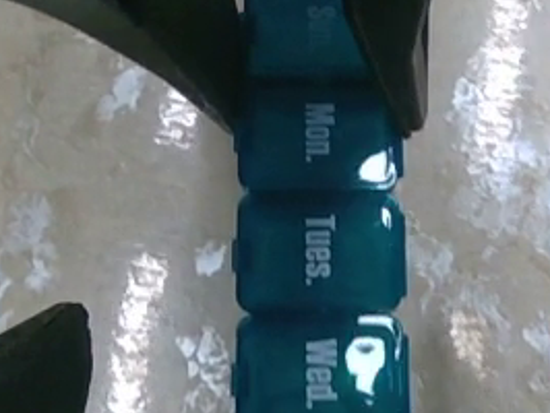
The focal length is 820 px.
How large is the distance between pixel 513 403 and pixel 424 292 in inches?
1.60

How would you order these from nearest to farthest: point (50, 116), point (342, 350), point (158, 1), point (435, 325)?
point (158, 1) < point (342, 350) < point (435, 325) < point (50, 116)

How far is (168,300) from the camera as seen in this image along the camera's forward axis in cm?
24.2

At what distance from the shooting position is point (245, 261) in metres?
0.193

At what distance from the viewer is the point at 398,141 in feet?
0.646

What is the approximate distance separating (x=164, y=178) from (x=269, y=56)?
64mm

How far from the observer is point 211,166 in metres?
0.248

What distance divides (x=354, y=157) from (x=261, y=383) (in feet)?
0.187

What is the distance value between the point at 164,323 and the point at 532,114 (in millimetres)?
126

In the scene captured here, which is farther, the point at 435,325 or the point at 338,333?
the point at 435,325

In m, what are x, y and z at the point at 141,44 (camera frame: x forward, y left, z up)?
(0.165, 0.026, 0.032)

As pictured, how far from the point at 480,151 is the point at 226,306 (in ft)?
0.291

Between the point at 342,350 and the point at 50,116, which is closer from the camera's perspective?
the point at 342,350

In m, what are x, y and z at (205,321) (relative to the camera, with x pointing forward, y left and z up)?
(0.240, 0.020, -0.034)

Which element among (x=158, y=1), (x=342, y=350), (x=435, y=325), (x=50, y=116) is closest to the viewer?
(x=158, y=1)

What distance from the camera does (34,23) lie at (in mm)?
261

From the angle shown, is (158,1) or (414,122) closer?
(158,1)

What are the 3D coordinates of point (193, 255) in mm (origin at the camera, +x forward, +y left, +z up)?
(244, 24, -15)

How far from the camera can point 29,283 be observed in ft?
0.808

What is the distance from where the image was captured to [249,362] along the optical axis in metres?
0.187

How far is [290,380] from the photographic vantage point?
185 mm

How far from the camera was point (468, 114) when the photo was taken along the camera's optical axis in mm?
244

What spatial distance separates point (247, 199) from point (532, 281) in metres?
0.093
